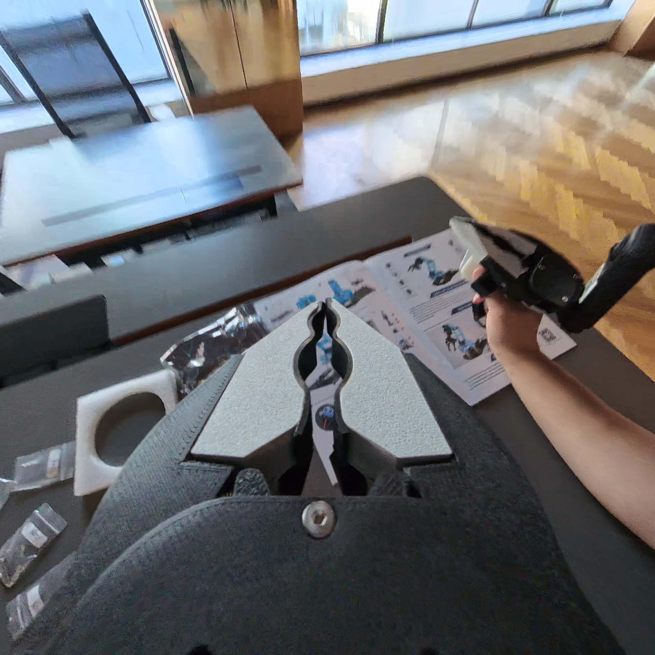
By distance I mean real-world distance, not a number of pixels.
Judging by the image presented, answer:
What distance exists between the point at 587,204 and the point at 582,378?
278.4 cm

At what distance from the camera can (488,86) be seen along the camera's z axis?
10.797 feet

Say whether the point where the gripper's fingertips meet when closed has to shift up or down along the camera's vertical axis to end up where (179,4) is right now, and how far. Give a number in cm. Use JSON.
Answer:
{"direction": "up", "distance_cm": 205.0}

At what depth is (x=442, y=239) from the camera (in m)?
0.528

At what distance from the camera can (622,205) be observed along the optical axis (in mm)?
2248

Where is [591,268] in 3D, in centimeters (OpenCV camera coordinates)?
(182.2, -40.8, 189.5)

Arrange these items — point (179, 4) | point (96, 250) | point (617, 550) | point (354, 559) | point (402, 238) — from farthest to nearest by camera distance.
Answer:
1. point (179, 4)
2. point (96, 250)
3. point (402, 238)
4. point (617, 550)
5. point (354, 559)

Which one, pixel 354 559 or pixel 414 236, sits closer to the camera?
pixel 354 559

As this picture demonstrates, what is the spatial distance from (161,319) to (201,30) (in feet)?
8.409

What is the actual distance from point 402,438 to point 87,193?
1.658 m

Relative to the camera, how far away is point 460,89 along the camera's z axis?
3.247 m

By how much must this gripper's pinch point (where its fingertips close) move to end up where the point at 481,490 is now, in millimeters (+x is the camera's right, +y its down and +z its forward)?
(33, 49, -95)

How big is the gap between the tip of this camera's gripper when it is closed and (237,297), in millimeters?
343

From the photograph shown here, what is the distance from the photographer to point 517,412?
0.366 m

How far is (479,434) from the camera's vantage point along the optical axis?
2.71 inches

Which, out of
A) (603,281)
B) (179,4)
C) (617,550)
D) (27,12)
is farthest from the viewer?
(27,12)

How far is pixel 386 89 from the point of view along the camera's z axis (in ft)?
10.470

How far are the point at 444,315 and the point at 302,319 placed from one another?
378mm

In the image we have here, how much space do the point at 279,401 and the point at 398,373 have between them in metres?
0.038

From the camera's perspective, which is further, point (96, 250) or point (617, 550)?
point (96, 250)

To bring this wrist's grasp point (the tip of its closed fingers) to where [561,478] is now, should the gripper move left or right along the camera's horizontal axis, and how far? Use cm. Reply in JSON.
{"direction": "right", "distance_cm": 27.9}

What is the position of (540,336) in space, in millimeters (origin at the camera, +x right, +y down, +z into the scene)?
(328, 13, 424)

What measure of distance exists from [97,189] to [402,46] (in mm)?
3562

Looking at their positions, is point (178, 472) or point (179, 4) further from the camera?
point (179, 4)

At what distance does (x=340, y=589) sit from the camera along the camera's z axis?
0.042 metres

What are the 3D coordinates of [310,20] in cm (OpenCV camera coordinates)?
(-15.6, -288.7, 258.9)

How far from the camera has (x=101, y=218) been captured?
3.664ft
